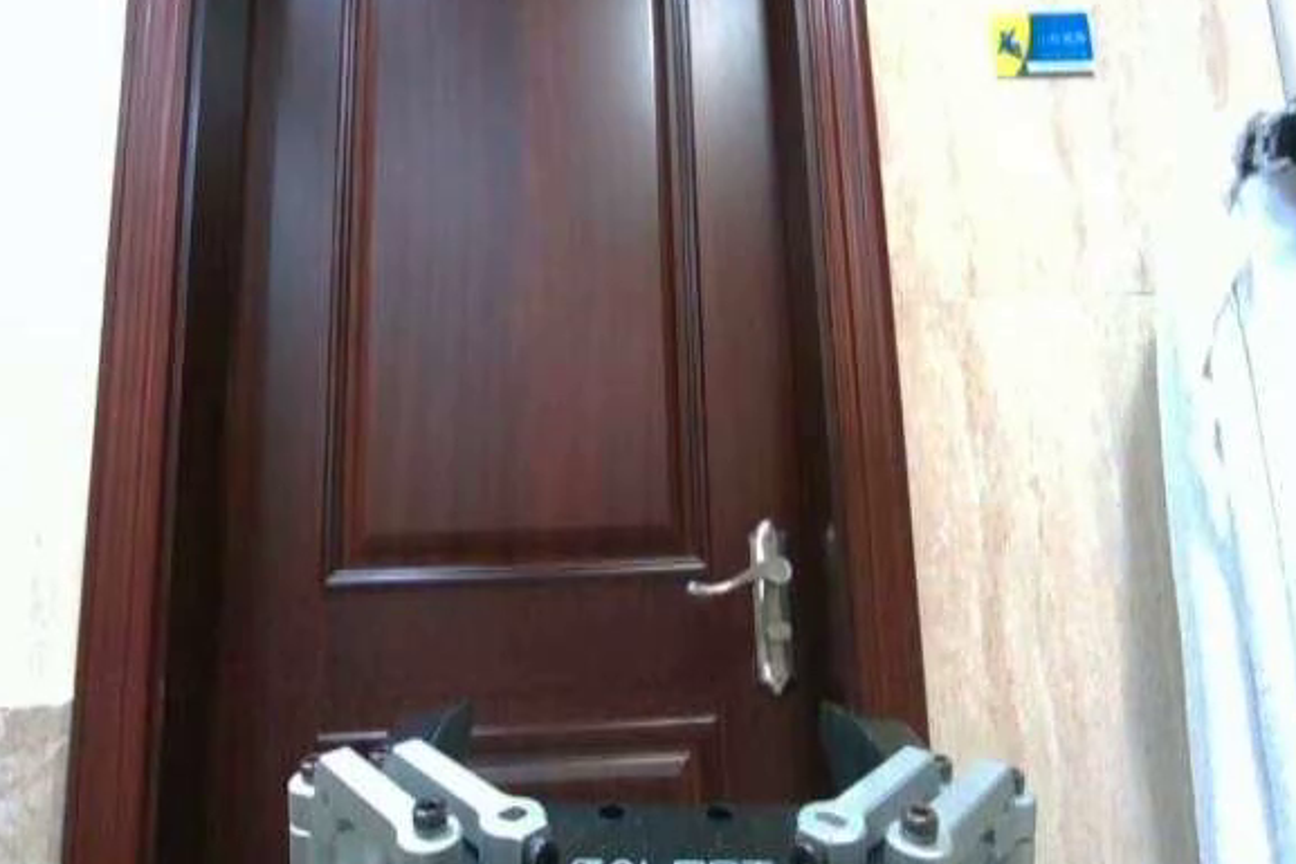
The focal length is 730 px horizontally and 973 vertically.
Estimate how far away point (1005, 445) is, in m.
0.792
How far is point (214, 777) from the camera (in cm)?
78.9
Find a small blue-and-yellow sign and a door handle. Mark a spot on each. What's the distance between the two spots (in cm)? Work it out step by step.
Small blue-and-yellow sign: at (1043, 43), depth ≈ 87.2 cm
Door handle: at (769, 573), depth ≈ 84.4 cm
Difference across the image ≈ 58.4 cm
Depth difference = 87.2 - 84.4 = 2.8 cm
Distance = √(difference across the image² + depth difference²) = √(58.4² + 2.8²) = 58.5 cm
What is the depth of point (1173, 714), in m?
0.750
